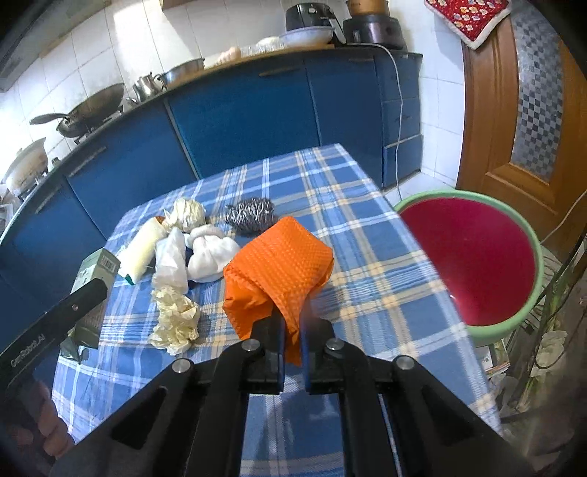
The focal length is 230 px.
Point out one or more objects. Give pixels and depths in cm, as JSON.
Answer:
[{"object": "orange cloth", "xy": [279, 268], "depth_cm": 11.7}]

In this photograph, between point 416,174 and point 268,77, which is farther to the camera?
point 416,174

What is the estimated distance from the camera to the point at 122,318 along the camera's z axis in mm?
229

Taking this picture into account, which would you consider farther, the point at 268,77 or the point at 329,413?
the point at 268,77

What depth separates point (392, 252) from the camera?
21.0 centimetres

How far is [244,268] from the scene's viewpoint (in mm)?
121

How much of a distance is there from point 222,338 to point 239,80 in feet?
2.23

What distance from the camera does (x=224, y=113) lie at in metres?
0.58

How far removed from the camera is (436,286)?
169mm

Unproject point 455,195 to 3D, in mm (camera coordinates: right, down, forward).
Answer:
(270, -77, 293)

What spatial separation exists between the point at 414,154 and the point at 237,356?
1450mm

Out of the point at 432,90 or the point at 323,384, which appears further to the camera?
the point at 432,90

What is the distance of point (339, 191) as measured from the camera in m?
0.31

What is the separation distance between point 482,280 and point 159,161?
33.59 inches

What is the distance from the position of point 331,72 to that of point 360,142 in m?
0.36

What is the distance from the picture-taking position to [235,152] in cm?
66.7

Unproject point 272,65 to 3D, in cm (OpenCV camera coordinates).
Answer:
(-5.9, -56.3, 55.2)

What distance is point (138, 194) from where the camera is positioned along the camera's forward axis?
0.56m
